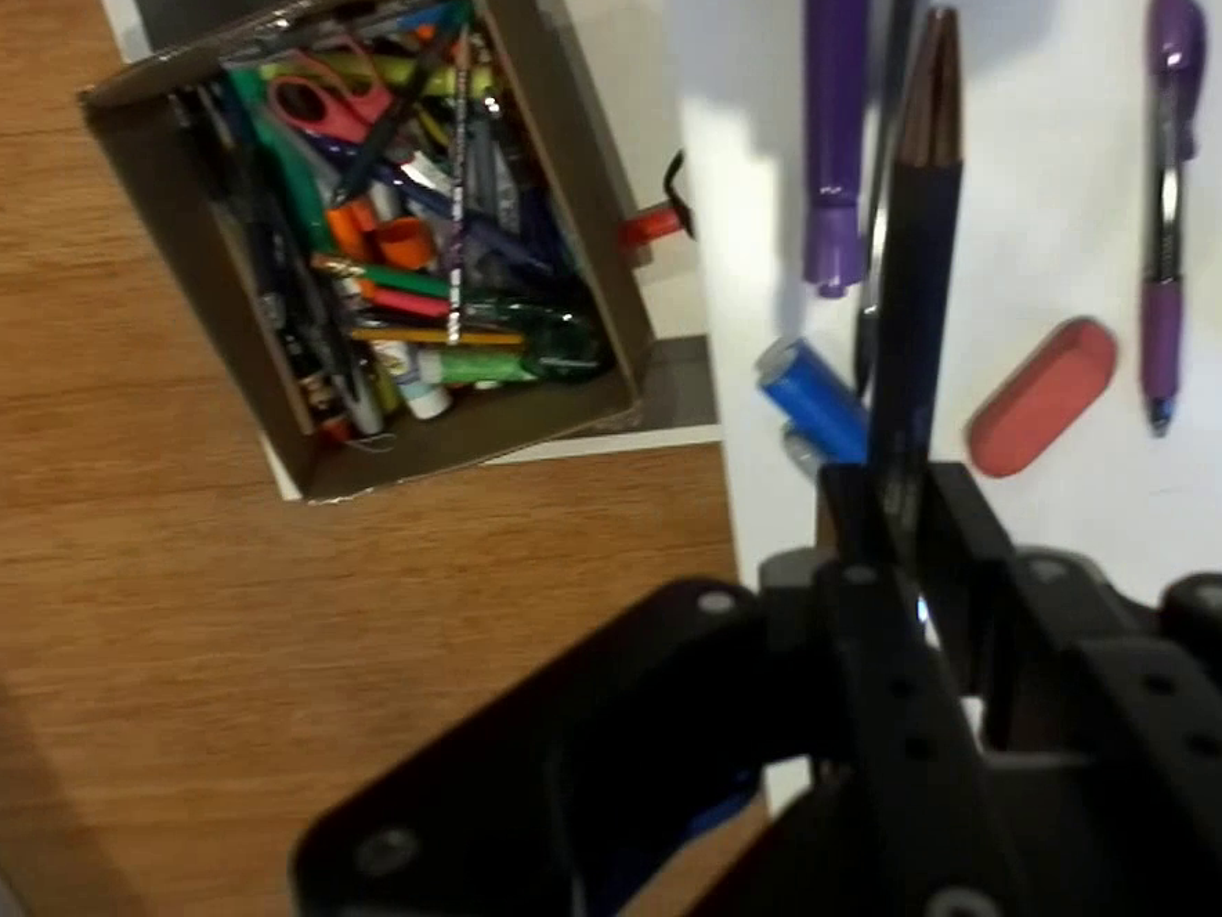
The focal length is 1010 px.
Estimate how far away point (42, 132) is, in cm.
100.6
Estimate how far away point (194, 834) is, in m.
1.408
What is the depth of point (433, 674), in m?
1.288
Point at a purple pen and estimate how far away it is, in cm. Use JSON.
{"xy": [838, 199], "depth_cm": 28.6}
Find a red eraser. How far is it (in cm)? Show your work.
Location: (1059, 379)
Edges: (1014, 373), (1068, 425)
Span in pixels = √((1068 − 1014)² + (425 − 373)²) = 75 px
True span ≈ 2.4 cm
Distance from the camera = focal length × true span / span in pixels = 1010 × 2.4 / 75 = 32.3 cm
